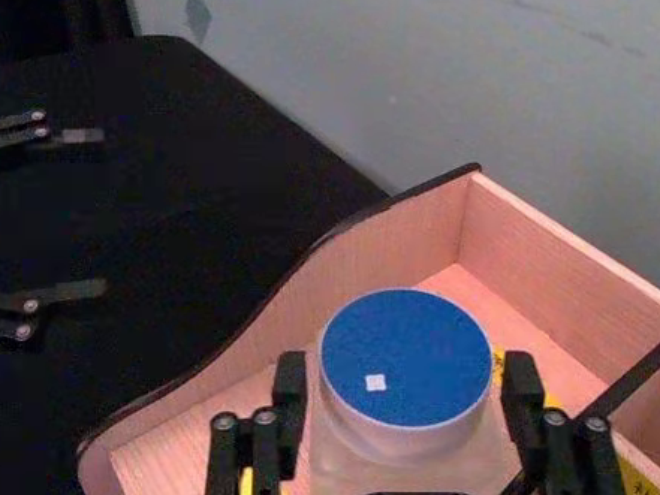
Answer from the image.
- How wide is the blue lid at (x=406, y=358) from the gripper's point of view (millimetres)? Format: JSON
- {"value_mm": 42}
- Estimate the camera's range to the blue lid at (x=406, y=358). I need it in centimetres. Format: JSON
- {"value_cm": 15}
